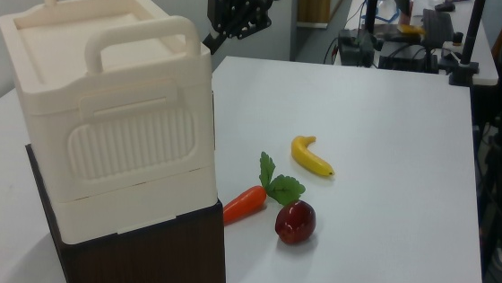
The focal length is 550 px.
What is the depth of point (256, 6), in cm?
81.4
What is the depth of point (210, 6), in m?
0.805
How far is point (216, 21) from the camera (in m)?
0.810
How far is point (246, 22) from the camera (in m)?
0.830
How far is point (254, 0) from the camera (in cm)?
80.8
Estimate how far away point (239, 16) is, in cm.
81.5
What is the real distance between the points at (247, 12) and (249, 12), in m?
0.003
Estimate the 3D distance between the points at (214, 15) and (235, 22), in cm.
3.7
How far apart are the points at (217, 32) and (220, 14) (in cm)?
3.9
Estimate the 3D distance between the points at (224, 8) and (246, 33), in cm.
5.4
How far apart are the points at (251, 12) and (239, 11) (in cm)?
2.2
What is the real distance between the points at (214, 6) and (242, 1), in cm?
4.3
